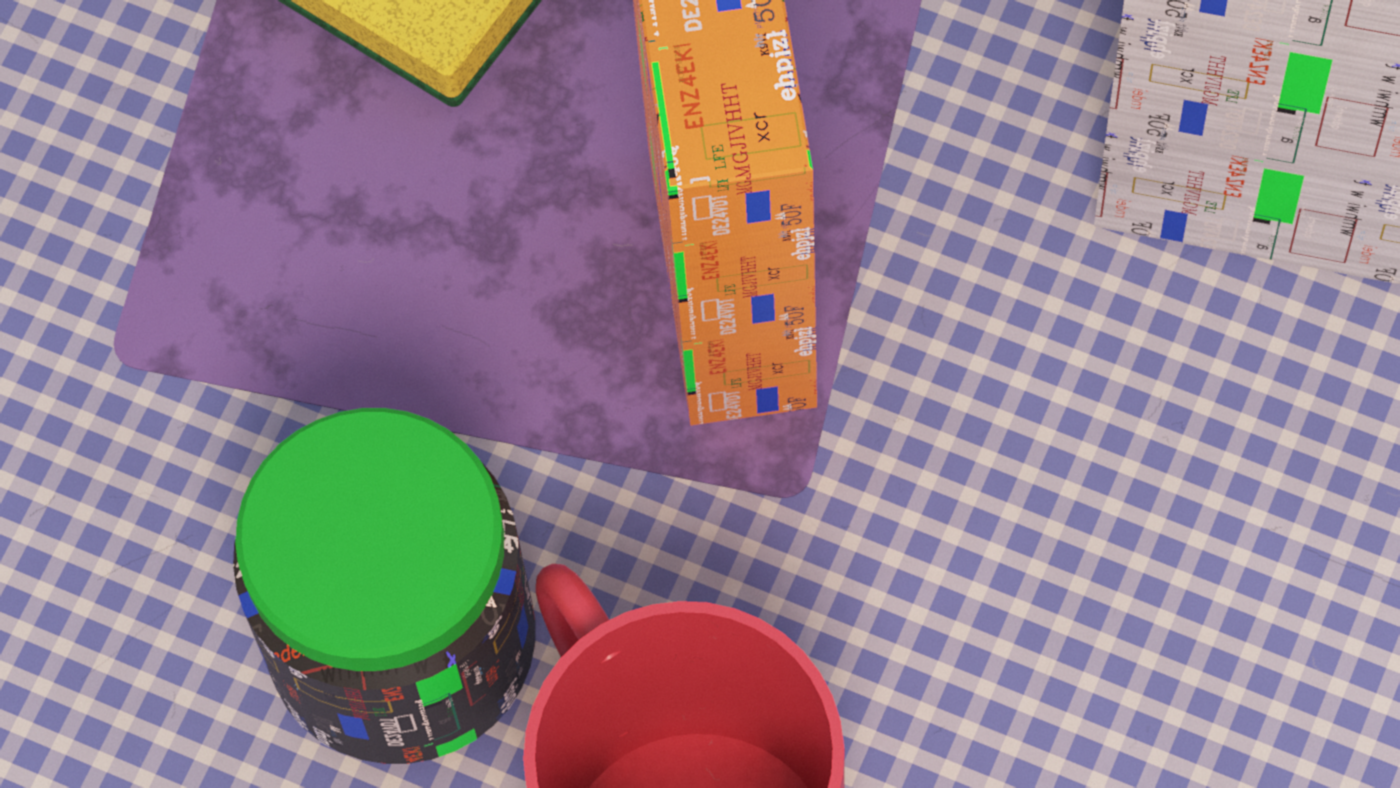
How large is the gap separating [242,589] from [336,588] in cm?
3.5

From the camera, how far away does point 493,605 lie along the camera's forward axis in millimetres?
1129

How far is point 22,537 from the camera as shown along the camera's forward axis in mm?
1225

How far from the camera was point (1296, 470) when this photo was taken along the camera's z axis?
48.03 inches

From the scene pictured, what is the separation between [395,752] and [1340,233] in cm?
32.0

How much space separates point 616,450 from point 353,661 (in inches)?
5.80

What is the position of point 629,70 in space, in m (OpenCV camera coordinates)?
(-0.022, -0.101, 1.277)

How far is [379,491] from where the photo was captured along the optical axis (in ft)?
3.688

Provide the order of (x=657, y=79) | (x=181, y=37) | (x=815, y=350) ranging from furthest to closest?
(x=181, y=37) > (x=815, y=350) > (x=657, y=79)

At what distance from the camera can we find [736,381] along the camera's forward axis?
47.36 inches

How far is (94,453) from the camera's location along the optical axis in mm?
1235

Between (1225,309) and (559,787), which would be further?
(1225,309)

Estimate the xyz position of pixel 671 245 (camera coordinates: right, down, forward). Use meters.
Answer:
(-0.008, -0.041, 1.129)

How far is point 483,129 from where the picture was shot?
4.168 ft

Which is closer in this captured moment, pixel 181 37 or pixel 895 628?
pixel 895 628

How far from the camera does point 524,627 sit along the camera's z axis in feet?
3.843

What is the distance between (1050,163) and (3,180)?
325 millimetres

